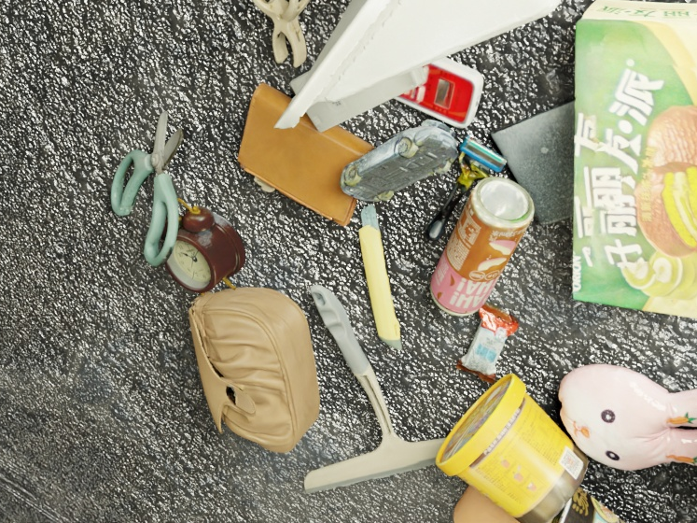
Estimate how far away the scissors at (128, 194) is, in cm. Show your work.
Edges: (163, 111), (157, 265)
Physical size across the view ~ 16.9 cm
Apparent size = sqrt((163 - 157)**2 + (265 - 111)**2) = 154 px
Focal length ~ 860 px
Depth = focal length * physical size / apparent size = 860 * 16.9 / 154 = 94.4 cm
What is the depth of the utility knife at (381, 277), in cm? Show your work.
Edges: (364, 205), (393, 348)
Physical size across the view ~ 15.3 cm
Apparent size = sqrt((393 - 364)**2 + (348 - 205)**2) = 146 px
Depth = focal length * physical size / apparent size = 860 * 15.3 / 146 = 90.1 cm
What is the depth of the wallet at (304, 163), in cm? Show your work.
Edges: (242, 137), (357, 201)
Physical size across the view ~ 13.0 cm
Apparent size = sqrt((357 - 242)**2 + (201 - 137)**2) = 132 px
Depth = focal length * physical size / apparent size = 860 * 13.0 / 132 = 84.7 cm
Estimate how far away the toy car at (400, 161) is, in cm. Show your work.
Edges: (342, 191), (454, 136)
Physical size across the view ~ 11.4 cm
Apparent size = sqrt((454 - 342)**2 + (191 - 136)**2) = 125 px
Depth = focal length * physical size / apparent size = 860 * 11.4 / 125 = 78.4 cm
